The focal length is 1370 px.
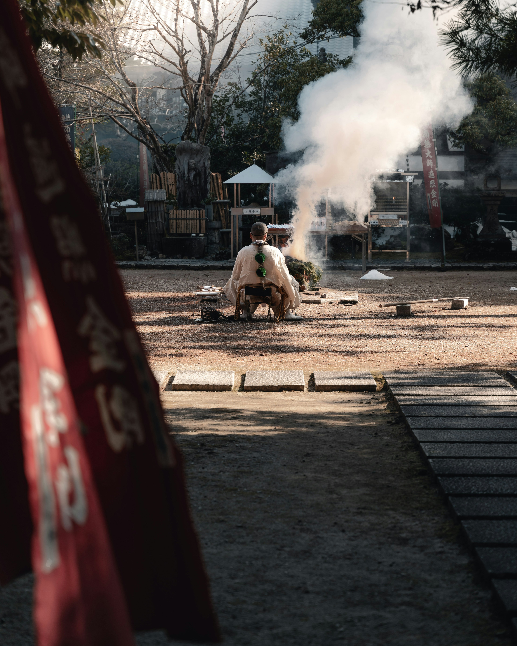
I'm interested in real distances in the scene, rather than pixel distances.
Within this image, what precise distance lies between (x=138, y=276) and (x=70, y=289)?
1105 inches

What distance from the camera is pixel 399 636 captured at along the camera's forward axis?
13.2ft

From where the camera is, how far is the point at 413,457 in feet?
23.9

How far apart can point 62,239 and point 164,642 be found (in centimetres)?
196

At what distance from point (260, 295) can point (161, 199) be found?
21925mm

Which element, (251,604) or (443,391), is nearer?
(251,604)

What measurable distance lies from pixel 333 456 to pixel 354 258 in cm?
3194

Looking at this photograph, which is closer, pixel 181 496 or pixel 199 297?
pixel 181 496

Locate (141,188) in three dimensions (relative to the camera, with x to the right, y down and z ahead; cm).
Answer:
(-387, -445, 4537)

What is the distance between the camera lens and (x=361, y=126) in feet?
102

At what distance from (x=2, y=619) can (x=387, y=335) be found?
38.8ft

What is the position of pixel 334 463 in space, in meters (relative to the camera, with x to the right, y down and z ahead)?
(0.40, 0.74, 7.25)

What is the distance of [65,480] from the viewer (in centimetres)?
225

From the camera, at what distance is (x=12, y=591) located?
15.5 ft

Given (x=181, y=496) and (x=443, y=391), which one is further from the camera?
(x=443, y=391)

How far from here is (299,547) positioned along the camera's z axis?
206 inches

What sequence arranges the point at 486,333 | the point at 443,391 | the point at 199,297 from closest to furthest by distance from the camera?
the point at 443,391 → the point at 486,333 → the point at 199,297

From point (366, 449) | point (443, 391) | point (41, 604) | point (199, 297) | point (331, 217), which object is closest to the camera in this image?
point (41, 604)

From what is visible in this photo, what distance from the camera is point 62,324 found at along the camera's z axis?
242 centimetres

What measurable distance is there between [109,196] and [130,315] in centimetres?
4152

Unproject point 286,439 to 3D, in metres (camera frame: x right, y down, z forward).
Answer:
(0.16, 0.68, 8.01)

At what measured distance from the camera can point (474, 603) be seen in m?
4.35

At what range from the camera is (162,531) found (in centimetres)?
245
